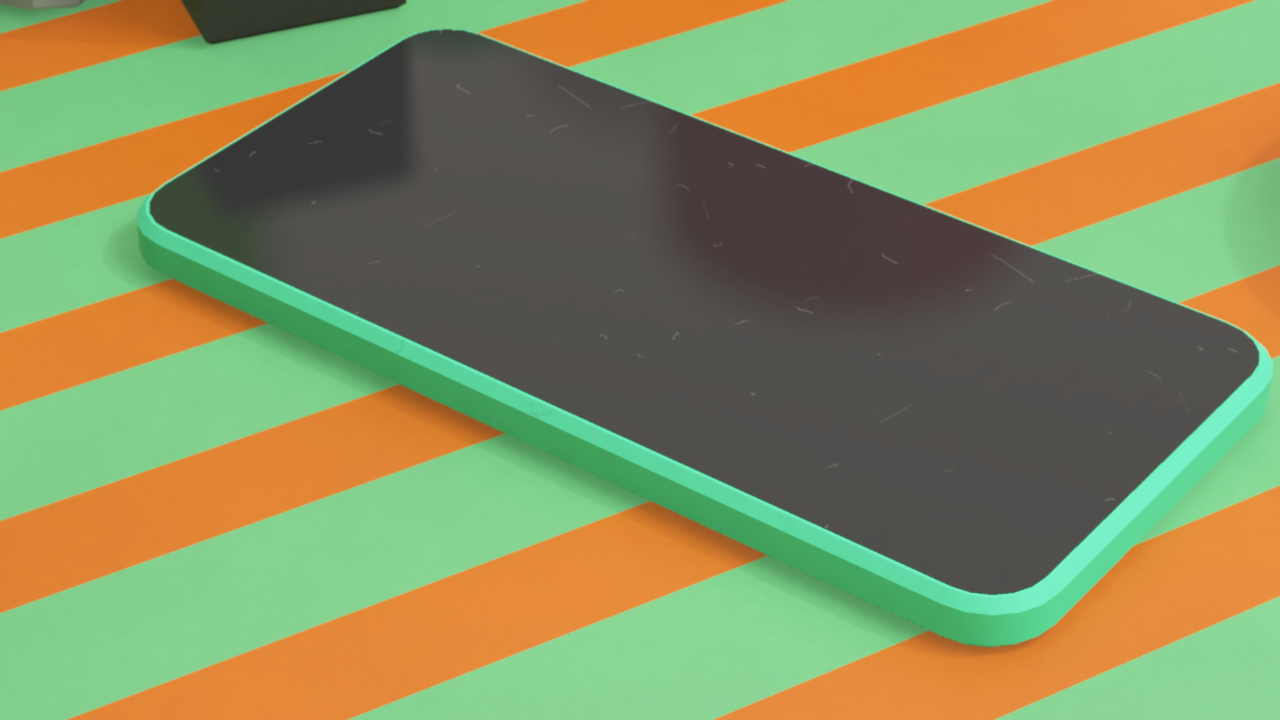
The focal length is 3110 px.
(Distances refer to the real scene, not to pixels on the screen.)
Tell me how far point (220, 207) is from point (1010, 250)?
115mm

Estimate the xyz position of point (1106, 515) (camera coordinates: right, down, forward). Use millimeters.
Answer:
(59, 20, 395)

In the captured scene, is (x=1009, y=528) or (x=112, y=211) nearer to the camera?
(x=1009, y=528)

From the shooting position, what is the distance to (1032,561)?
38.7 centimetres

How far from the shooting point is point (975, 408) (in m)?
0.413

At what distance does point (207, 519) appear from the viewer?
0.408 metres

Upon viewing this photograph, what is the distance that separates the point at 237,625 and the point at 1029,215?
0.144 metres

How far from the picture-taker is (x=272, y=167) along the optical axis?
46.3cm

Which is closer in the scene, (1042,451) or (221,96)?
(1042,451)

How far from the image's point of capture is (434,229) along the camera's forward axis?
449 mm

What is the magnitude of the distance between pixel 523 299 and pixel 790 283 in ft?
0.124

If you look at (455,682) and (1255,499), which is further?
(1255,499)

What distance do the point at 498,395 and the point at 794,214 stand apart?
60 millimetres

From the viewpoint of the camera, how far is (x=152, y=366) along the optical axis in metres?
0.436

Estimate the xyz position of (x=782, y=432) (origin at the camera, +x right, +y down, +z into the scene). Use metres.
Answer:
(0.019, 0.010, 0.409)

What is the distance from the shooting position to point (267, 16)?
0.509 m

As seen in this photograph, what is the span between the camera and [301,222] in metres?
0.451
